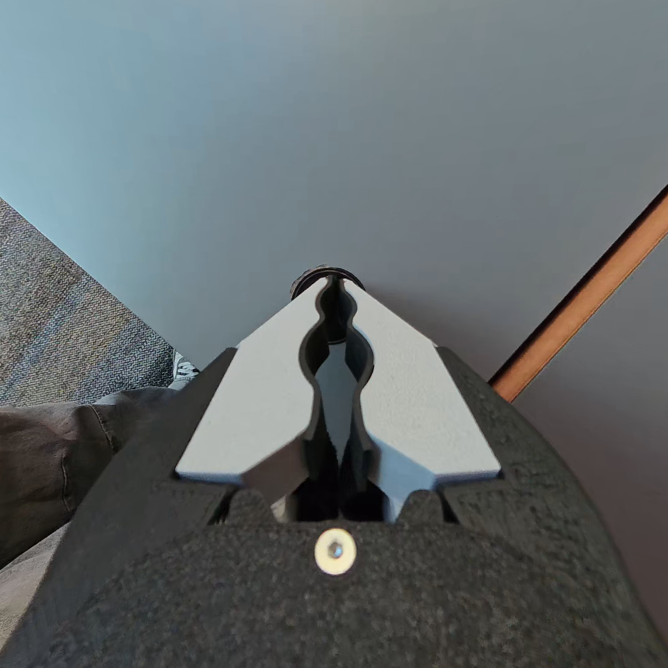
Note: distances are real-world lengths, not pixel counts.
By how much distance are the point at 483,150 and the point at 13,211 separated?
126.8 centimetres

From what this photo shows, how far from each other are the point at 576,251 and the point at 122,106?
0.192m

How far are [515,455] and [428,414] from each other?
1.8 cm

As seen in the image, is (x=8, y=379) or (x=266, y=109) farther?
(x=8, y=379)

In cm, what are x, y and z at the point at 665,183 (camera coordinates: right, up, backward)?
(12.7, 5.8, -12.2)

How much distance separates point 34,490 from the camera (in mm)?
385

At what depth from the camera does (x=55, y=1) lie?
0.444 ft

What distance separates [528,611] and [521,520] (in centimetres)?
1.5

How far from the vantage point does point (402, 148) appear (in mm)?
129

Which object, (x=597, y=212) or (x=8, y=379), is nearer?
(x=597, y=212)

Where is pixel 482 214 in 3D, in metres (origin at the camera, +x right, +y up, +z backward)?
(0.059, 0.047, -0.129)

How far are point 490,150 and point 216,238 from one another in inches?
4.54

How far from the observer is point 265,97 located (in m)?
0.132

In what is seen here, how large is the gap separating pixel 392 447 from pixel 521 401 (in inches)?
3.57

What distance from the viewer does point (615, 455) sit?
130mm

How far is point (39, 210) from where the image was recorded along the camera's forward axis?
5.75 inches

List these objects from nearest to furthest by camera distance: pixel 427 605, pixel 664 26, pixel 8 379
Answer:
pixel 427 605
pixel 664 26
pixel 8 379

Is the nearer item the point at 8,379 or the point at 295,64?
the point at 295,64

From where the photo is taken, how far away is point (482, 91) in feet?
0.409

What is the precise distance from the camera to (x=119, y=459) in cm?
6.9

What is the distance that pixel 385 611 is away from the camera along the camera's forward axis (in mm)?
45

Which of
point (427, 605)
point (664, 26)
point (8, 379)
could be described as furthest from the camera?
point (8, 379)

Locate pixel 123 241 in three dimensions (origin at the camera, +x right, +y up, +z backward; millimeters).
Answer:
(-89, 40, -145)
